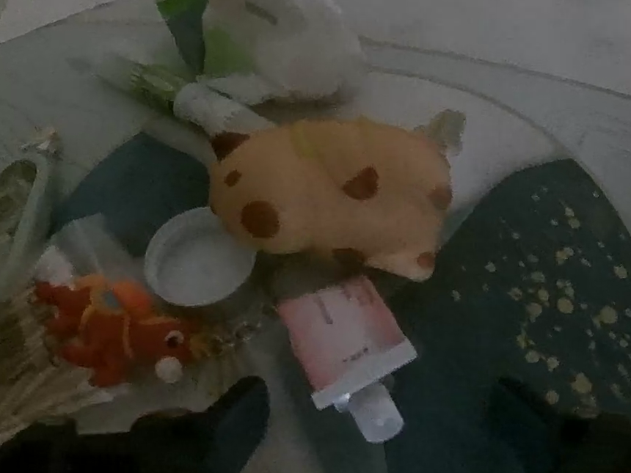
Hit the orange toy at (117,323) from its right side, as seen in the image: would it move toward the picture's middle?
no
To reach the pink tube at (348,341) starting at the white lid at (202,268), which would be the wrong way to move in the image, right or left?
left
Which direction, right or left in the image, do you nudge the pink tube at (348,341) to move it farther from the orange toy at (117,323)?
right
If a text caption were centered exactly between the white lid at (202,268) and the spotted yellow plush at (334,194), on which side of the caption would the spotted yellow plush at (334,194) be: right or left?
right
